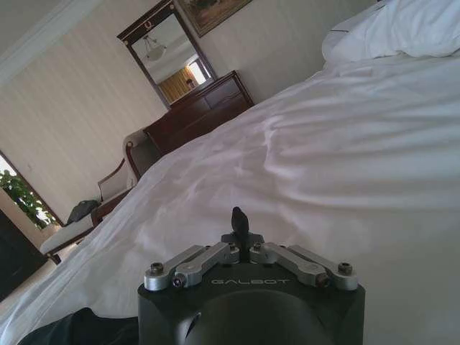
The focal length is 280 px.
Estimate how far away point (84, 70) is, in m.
3.357
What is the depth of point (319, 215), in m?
0.300
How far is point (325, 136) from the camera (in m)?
0.444
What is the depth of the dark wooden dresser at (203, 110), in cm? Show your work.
Physical size ~ 114.3 cm
Edges: (151, 140), (244, 87)
Apparent size = sqrt((244 - 151)**2 + (140 - 87)**2) = 107 px
Depth = focal length * physical size / apparent size = 280 * 114.3 / 107 = 299.1 cm
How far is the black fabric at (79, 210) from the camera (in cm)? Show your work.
Physical size ~ 39.3 cm
Edges: (68, 218), (95, 200)
Apparent size = sqrt((95 - 68)**2 + (218 - 200)**2) = 32 px
Depth = focal length * physical size / apparent size = 280 * 39.3 / 32 = 343.9 cm
